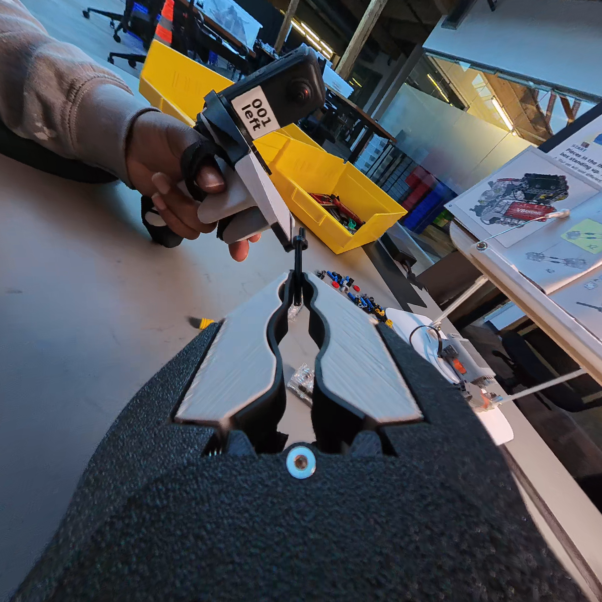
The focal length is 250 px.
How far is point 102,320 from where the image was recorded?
0.586ft

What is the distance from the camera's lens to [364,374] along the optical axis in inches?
2.99

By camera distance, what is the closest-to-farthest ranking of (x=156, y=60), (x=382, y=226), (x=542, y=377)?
(x=156, y=60) → (x=382, y=226) → (x=542, y=377)

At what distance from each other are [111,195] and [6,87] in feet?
0.32

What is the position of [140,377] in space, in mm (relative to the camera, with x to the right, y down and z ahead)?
(-107, 51, 168)

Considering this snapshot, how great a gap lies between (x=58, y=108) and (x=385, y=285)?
49.8 cm

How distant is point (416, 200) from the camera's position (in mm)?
4673

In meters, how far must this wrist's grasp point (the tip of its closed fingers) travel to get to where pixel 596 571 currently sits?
0.47

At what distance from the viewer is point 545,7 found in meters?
3.26

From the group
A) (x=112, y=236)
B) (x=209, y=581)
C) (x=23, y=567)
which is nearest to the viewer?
(x=209, y=581)

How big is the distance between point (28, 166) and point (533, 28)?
5707 mm

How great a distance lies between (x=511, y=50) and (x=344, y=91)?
2353 mm

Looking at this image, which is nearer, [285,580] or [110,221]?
[285,580]

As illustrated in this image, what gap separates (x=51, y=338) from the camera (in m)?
0.16

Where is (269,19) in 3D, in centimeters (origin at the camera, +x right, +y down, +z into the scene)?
(-62.5, -552.9, 495.7)

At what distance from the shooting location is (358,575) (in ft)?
0.13

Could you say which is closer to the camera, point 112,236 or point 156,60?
point 112,236

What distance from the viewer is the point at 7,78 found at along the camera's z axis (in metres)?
0.21

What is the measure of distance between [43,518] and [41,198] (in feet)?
0.78

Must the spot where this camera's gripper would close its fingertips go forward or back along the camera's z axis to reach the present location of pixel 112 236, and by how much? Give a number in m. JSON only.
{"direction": "forward", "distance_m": 0.079}

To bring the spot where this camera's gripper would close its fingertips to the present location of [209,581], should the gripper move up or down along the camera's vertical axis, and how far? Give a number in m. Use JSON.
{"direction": "down", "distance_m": 0.057}

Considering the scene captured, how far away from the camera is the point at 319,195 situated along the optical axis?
2.072ft

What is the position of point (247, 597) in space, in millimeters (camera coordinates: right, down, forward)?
(-8, 43, 37)

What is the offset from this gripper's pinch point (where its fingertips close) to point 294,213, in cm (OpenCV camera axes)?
(-1.2, -15.6, 33.9)

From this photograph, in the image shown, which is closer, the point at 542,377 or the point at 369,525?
the point at 369,525

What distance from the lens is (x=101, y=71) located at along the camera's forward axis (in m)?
0.23

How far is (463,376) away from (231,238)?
383 mm
